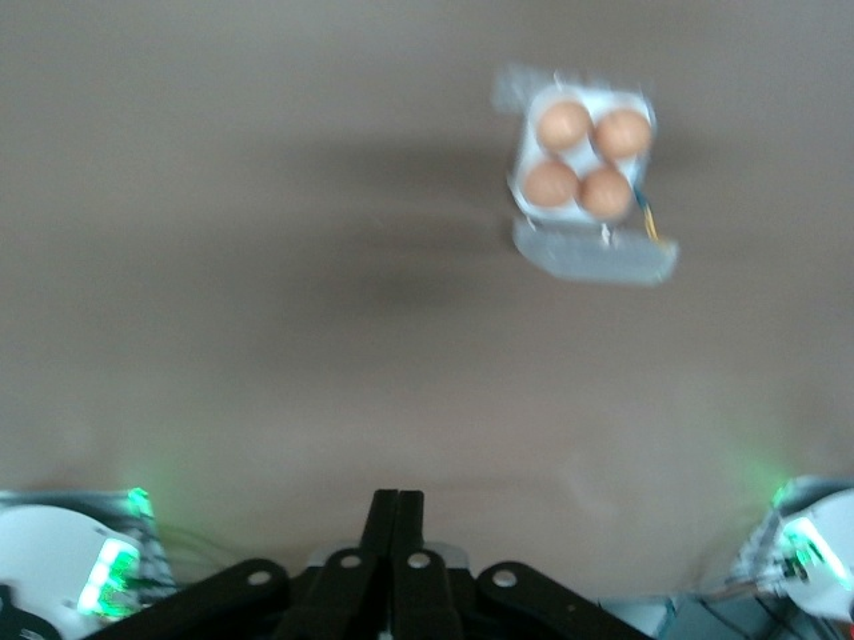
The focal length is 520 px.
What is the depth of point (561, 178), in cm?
40.4
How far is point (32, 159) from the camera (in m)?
0.395
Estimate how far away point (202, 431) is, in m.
0.551
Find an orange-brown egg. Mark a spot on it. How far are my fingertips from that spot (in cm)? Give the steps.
Where the fingertips would meet: at (398, 521), depth ~ 16.4 cm
Orange-brown egg: at (550, 186), depth ~ 40.5 cm
Forward = object depth - fingertip depth = 40.5 - 16.4 = 24.1 cm
Right of the fingertips ~ 10.4 cm
Down from the fingertips ~ -17.2 cm
Straight-line distance = sqrt(forward**2 + right**2 + down**2) = sqrt(24.1**2 + 10.4**2 + (-17.2)**2) = 31.4 cm
